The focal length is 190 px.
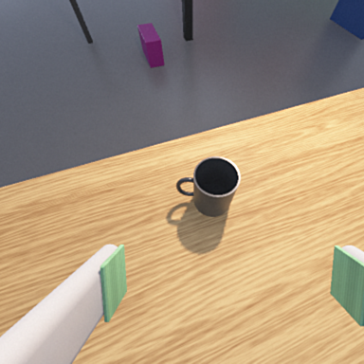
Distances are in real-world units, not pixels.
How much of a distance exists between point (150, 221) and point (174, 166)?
0.154m

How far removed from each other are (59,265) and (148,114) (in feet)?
4.374

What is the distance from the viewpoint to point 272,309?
1.095ft

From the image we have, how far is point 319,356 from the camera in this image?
0.297 metres

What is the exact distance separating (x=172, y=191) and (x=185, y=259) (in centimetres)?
15.9

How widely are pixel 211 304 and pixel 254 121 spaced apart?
0.494m

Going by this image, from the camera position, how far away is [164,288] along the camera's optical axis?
0.365 meters

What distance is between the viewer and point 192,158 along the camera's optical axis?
50.8 centimetres

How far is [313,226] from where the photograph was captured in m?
0.398

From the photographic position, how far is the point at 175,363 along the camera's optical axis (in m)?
0.312

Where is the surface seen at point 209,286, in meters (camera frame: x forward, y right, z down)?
(0.360, 0.055, 0.201)

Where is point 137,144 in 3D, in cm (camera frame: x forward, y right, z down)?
(138.7, -31.5, -26.8)

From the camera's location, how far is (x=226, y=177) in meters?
0.413

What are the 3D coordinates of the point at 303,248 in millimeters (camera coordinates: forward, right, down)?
(379, 259, 140)

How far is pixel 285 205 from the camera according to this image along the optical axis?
427mm

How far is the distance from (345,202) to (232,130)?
1.120 ft

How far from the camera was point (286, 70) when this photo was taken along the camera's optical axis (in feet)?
5.708

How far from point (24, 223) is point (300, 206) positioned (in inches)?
24.55
